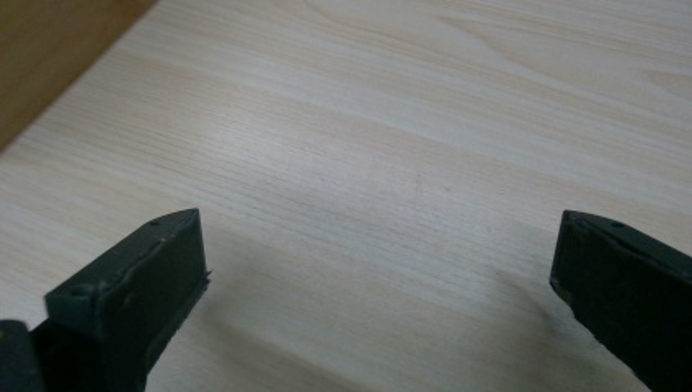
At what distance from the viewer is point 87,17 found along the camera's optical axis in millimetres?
139

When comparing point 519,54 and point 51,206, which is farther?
point 519,54

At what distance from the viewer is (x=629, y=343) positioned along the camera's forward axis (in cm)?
6.8

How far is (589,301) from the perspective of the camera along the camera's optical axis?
0.08 metres

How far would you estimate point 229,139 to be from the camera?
0.421ft

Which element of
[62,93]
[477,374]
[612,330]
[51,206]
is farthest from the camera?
[62,93]

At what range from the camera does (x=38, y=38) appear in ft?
0.41

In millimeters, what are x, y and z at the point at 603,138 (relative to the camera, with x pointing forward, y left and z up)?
(132, -97, 22)

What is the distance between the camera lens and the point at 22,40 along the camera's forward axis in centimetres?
12.1

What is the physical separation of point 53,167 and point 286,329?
9.8 cm

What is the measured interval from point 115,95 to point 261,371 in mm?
117

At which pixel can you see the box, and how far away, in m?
(49, 49), 0.130 m

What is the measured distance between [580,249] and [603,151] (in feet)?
0.24

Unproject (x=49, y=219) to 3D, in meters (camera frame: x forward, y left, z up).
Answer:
(0.112, 0.094, -0.008)

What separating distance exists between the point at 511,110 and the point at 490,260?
64 millimetres

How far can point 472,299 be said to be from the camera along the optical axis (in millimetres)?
103

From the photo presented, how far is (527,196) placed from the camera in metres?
0.12
